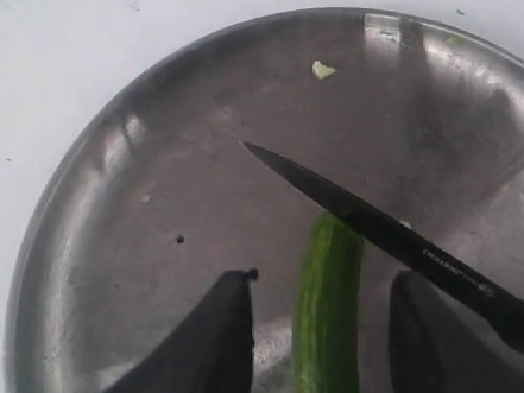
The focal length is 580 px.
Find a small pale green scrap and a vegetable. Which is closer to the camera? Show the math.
Small pale green scrap: pixel (322, 71), depth ≈ 27.5 cm
Vegetable: pixel (328, 363), depth ≈ 20.5 cm
Compare the depths: 20.5 < 27.5
Closer: vegetable
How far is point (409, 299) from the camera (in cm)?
11.6
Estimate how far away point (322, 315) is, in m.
0.210
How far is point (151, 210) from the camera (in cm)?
23.9
